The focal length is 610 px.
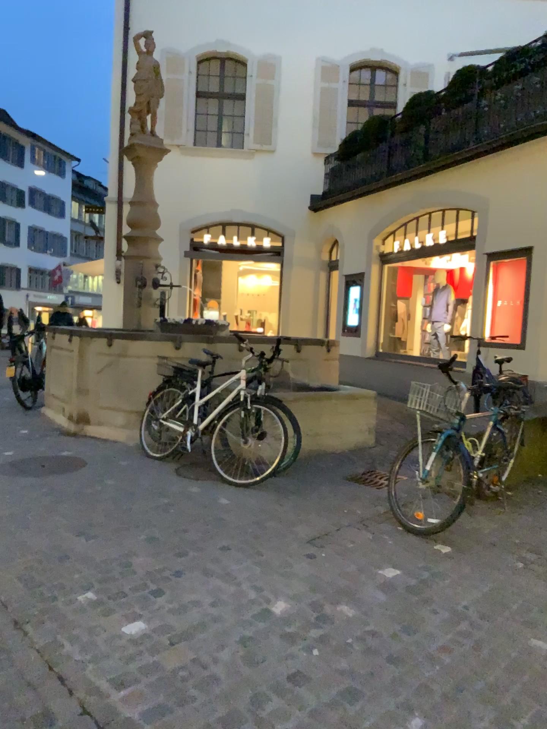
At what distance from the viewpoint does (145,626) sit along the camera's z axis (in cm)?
263

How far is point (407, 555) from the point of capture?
344 centimetres

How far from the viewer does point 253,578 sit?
3119 mm

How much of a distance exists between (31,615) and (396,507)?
7.42ft

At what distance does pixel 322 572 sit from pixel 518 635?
0.99m

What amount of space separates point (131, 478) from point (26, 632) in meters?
2.15

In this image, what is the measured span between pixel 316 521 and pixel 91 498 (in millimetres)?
1579

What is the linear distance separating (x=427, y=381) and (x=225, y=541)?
1.68 m

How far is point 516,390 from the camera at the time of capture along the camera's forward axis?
414 cm

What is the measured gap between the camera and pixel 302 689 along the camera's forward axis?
2234 mm

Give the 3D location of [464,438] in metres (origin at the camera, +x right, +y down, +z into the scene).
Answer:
(1.19, 0.51, 3.76)

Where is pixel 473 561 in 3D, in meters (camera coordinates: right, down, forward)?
(1.11, 1.14, 3.38)

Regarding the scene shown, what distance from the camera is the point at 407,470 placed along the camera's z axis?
4.00 meters

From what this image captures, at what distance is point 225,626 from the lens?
104 inches

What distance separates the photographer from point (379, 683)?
89.4 inches

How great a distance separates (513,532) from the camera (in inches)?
150

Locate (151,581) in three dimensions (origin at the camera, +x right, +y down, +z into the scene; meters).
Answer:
(-0.61, 1.13, 3.06)
